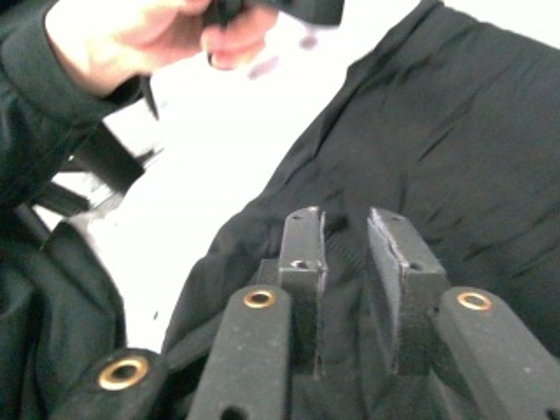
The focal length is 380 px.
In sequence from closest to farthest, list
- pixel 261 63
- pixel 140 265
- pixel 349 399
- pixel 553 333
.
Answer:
pixel 553 333
pixel 349 399
pixel 261 63
pixel 140 265

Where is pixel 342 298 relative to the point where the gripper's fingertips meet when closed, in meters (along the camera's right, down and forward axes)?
(0.012, 0.033, 0.059)

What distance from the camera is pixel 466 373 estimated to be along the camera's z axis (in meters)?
0.051

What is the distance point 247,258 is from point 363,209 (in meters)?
0.071

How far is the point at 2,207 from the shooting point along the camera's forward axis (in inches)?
14.34

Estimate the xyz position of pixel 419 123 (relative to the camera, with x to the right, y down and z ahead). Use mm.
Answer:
(70, -43, 186)

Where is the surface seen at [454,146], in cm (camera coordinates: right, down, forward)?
(8.2, -3.0, 17.2)

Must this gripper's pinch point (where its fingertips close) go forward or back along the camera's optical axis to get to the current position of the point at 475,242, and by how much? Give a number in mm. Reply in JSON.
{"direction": "forward", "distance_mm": 39}

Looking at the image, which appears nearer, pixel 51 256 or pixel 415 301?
pixel 415 301

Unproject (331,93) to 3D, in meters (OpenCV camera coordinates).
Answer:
(0.031, -0.070, 0.228)

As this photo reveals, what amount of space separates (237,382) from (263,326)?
0.040 ft

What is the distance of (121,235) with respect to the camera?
0.394 metres

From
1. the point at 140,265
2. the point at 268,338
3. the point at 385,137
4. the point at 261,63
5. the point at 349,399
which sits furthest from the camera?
the point at 140,265

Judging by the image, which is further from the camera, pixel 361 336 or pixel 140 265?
pixel 140 265

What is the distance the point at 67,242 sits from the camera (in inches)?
15.65

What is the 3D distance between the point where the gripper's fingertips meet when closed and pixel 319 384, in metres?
0.083

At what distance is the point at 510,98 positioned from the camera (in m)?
0.168

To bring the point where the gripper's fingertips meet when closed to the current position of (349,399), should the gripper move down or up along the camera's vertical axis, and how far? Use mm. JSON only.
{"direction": "down", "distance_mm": 70}

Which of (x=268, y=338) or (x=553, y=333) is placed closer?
(x=268, y=338)

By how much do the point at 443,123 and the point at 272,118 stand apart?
0.365 feet

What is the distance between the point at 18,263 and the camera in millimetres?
377

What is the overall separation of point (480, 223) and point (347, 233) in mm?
59

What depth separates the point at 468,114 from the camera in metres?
0.175

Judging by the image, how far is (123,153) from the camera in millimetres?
543

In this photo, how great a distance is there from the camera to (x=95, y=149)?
52.3cm

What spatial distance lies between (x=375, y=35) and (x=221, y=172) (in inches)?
5.12

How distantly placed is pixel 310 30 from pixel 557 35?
0.151 m
